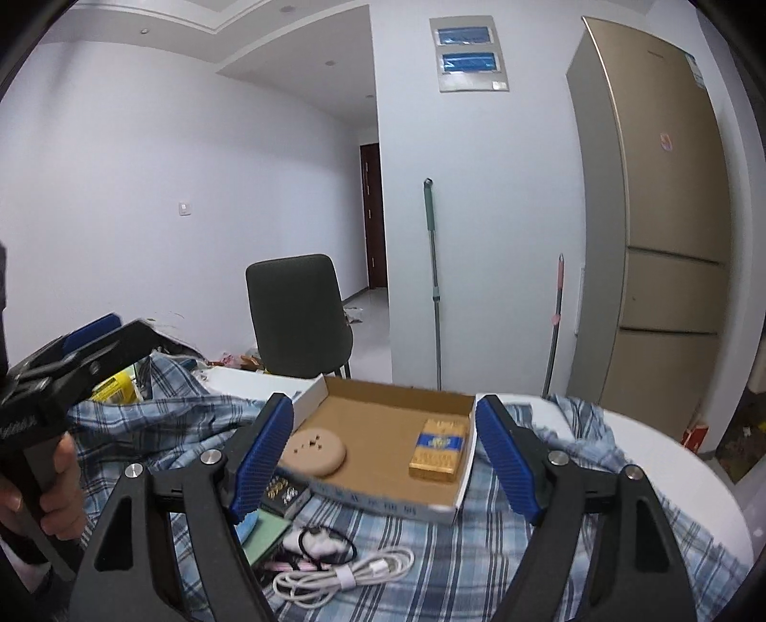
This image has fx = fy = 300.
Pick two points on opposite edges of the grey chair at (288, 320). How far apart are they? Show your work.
Actual span ≈ 39.5 cm
Edge pixels: (253, 326), (344, 312)
Span in the image = sqrt((344 - 253)^2 + (326 - 312)^2) = 92 px
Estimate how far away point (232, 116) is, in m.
1.681
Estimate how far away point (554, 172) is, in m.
1.019
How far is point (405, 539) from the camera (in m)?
0.225
